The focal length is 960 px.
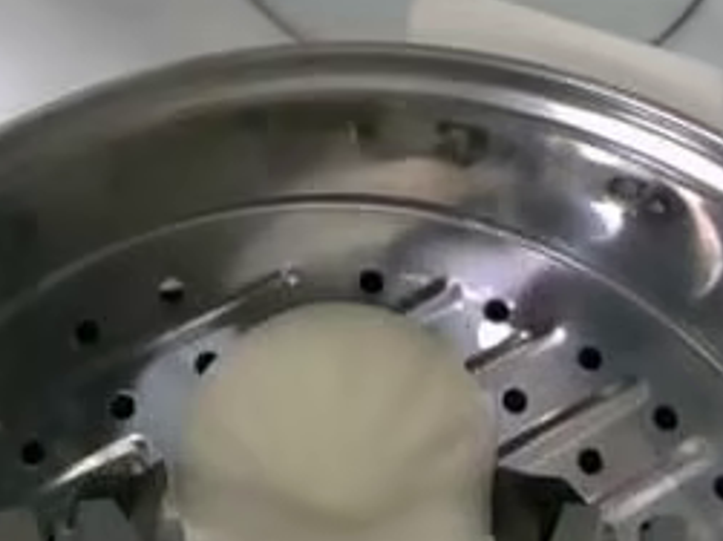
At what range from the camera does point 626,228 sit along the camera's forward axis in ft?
0.776

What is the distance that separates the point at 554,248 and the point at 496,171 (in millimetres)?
31

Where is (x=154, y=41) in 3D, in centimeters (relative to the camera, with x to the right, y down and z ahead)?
(-9.8, -10.8, 44.2)

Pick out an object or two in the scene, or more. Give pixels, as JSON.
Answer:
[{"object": "cream-white baozi", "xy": [344, 421]}]

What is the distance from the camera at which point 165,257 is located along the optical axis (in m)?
0.248

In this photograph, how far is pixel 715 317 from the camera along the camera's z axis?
24.3cm

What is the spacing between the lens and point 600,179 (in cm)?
22.5

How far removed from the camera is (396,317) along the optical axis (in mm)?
252

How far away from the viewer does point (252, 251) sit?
0.253 meters

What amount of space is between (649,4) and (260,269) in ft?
1.002

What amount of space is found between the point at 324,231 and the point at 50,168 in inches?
3.41

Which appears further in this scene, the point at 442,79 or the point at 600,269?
the point at 600,269

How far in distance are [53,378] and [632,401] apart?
5.89 inches

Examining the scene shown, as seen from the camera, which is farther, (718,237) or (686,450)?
(686,450)

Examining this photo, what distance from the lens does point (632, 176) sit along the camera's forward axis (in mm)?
221

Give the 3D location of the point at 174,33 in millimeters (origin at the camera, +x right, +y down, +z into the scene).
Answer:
(-89, -112, 445)

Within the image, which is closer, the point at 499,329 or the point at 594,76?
the point at 594,76

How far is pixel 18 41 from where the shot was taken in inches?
17.08
